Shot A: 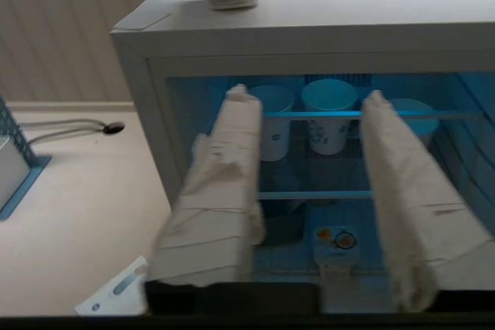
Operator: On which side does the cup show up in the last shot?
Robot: right
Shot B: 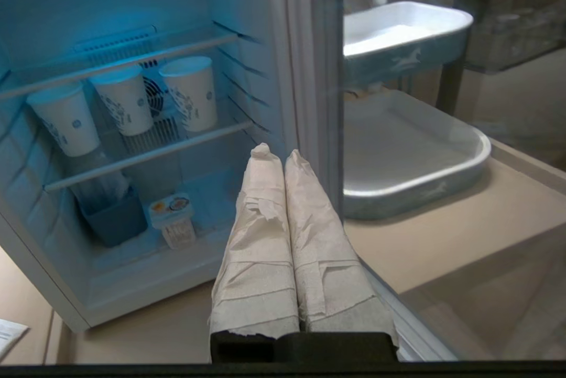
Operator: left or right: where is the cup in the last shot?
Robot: left
